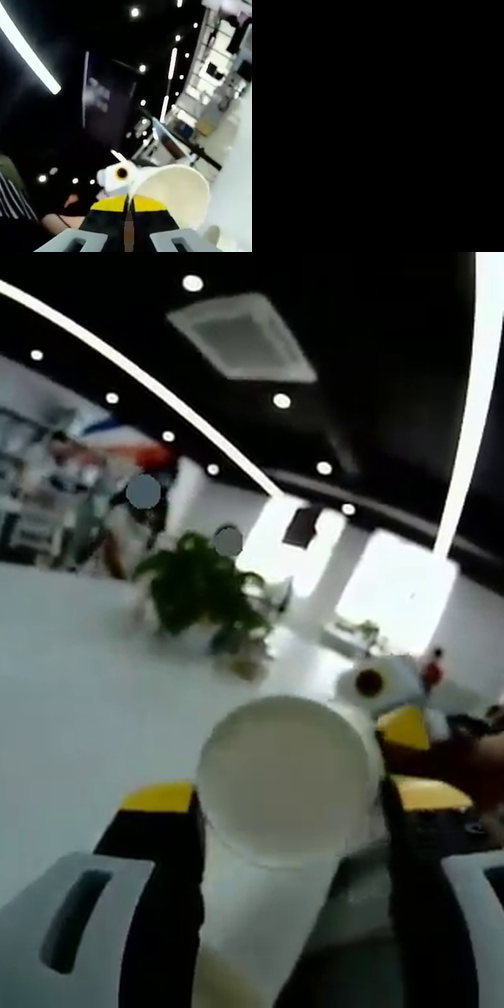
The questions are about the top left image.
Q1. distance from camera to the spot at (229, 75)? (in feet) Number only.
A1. 12.7

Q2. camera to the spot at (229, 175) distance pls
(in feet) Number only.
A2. 1.3

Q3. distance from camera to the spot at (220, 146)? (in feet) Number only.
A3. 10.3

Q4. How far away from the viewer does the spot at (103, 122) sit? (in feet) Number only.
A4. 3.0

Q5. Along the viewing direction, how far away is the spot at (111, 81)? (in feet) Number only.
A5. 2.2

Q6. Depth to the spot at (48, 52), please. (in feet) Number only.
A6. 5.7

